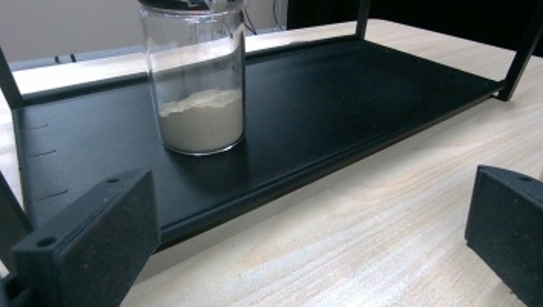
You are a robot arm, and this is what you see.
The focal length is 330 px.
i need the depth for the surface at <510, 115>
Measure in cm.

approx. 29.4 centimeters

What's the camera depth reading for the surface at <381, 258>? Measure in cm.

approx. 16.0 centimeters

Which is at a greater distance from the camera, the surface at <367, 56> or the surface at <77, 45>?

the surface at <77, 45>

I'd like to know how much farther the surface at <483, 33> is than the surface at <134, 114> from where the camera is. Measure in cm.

approx. 47.2 centimeters

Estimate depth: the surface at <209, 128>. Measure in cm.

approx. 20.1 centimeters

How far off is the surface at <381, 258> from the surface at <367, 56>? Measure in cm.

approx. 29.3 centimeters

